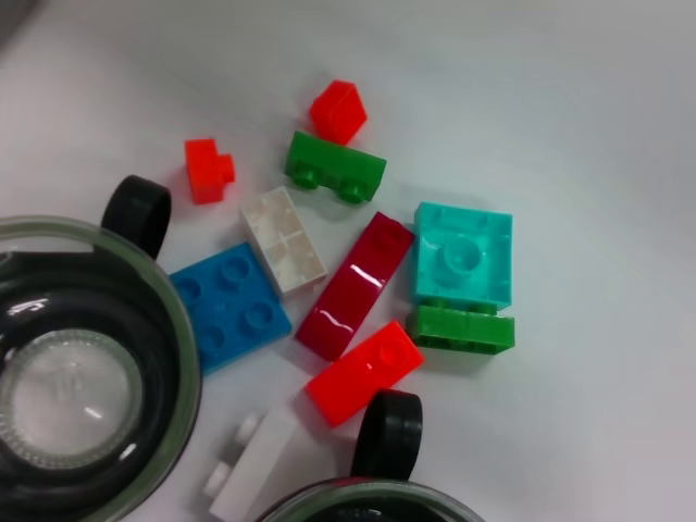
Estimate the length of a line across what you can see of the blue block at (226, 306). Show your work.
Physical size ~ 3.1 cm
Edge pixels: (203, 260), (249, 351)
Size in pixels = sqrt((249 - 203)**2 + (351 - 260)**2) = 102 px
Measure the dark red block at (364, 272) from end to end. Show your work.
Physical size ~ 4.9 cm
Edge pixels: (314, 350), (397, 223)
Size in pixels = sqrt((397 - 314)**2 + (350 - 223)**2) = 152 px
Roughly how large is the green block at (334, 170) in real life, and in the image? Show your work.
Physical size ~ 3.0 cm
Edge pixels: (288, 155), (378, 184)
Size in pixels = sqrt((378 - 288)**2 + (184 - 155)**2) = 95 px
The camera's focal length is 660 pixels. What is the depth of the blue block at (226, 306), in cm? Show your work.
Distance = focal length * physical size / size in pixels = 660 * 3.1 / 102 = 20.1 cm
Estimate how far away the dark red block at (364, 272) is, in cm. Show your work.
Distance = focal length * physical size / size in pixels = 660 * 4.9 / 152 = 21.3 cm
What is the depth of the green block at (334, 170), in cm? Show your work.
Distance = focal length * physical size / size in pixels = 660 * 3.0 / 95 = 20.8 cm
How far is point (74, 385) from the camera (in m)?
0.190
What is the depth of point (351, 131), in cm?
22.4
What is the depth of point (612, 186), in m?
0.244
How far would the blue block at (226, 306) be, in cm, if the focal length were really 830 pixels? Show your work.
Distance = focal length * physical size / size in pixels = 830 * 3.1 / 102 = 25.2 cm
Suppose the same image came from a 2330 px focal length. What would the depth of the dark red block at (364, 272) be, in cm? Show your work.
Distance = focal length * physical size / size in pixels = 2330 * 4.9 / 152 = 75.1 cm
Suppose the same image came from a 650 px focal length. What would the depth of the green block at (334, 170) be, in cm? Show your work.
Distance = focal length * physical size / size in pixels = 650 * 3.0 / 95 = 20.5 cm
